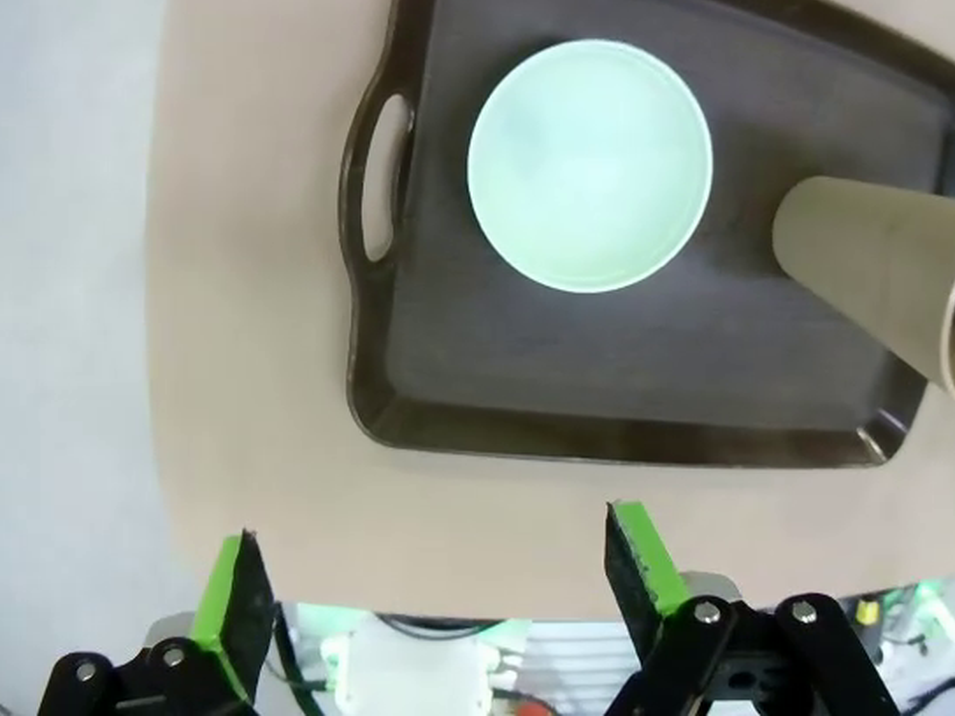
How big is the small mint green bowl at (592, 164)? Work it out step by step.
Physical span ≈ 11.5 cm
Edge pixels: (589, 41), (589, 292)
Span in pixels = 292 - 41 = 251 px
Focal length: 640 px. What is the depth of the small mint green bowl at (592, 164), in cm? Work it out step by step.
Depth = focal length × physical span / span in pixels = 640 × 11.5 / 251 = 29.3 cm
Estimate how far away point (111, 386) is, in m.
1.196
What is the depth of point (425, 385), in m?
0.361
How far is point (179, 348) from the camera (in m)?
0.342
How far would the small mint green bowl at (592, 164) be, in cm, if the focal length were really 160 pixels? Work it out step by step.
Depth = focal length × physical span / span in pixels = 160 × 11.5 / 251 = 7.3 cm
